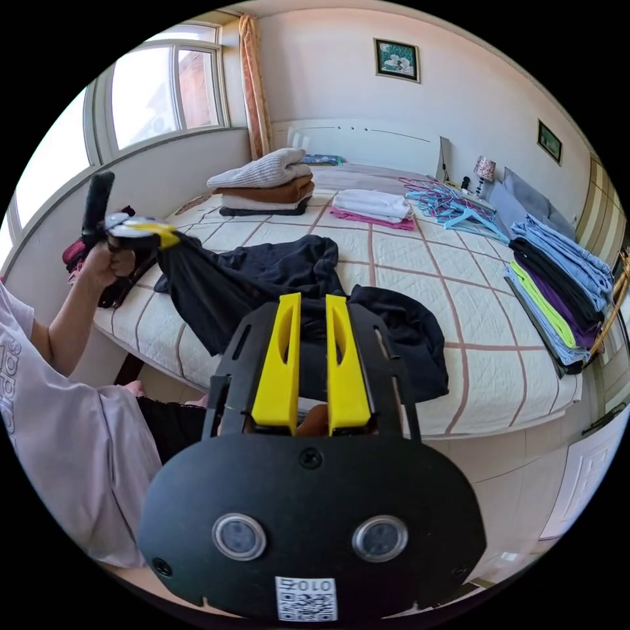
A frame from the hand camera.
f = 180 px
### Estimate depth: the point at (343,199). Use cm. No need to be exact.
Maybe 53 cm.

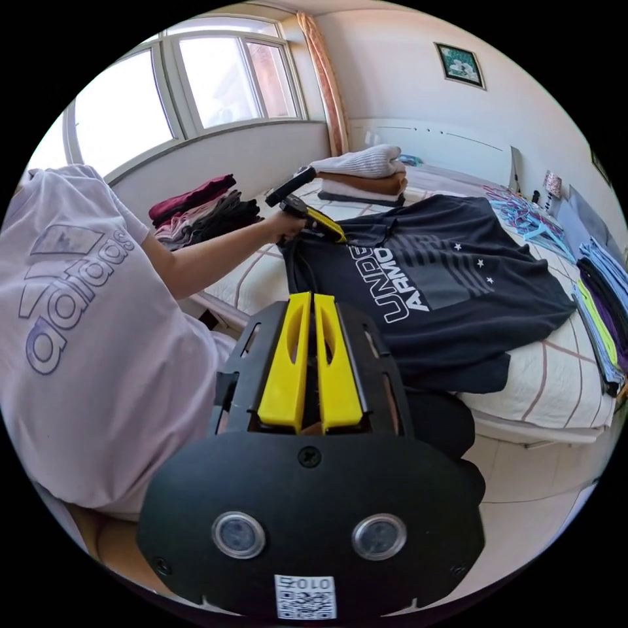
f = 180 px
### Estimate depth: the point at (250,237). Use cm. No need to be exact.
Maybe 34 cm.

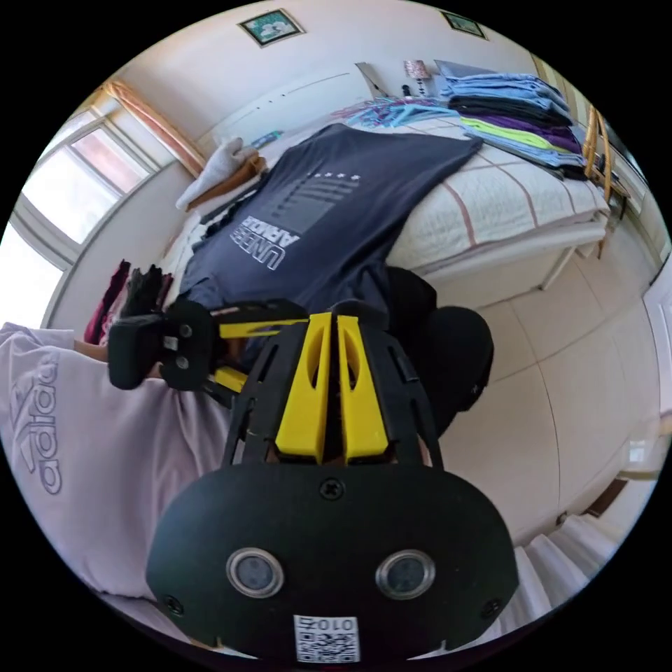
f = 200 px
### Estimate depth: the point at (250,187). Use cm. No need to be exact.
Maybe 57 cm.

